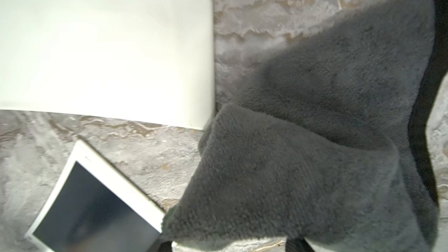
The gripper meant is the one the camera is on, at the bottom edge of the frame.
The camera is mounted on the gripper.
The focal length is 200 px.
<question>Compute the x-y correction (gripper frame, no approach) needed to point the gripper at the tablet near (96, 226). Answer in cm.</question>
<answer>18.3 cm left, then 13.3 cm down</answer>
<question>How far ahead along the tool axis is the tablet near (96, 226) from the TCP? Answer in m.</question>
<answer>0.120 m</answer>
